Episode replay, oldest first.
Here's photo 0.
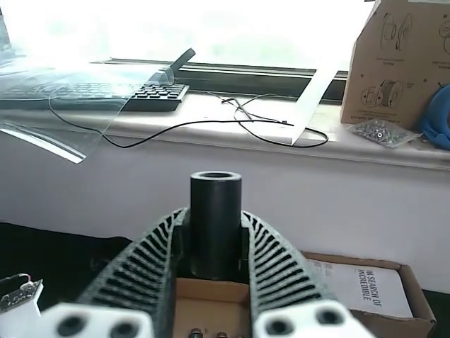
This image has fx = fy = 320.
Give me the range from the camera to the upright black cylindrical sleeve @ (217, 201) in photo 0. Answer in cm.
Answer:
12.1
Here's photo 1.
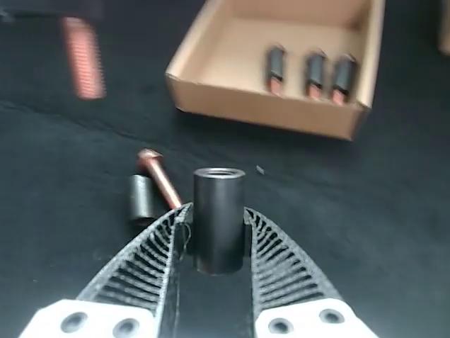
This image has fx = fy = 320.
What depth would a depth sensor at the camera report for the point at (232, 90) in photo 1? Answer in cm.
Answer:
24.4
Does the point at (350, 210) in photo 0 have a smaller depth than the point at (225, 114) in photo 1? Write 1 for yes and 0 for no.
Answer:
0
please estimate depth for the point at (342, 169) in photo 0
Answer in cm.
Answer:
48.5
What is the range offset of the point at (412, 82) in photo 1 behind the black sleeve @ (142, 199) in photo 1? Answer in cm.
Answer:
5.6
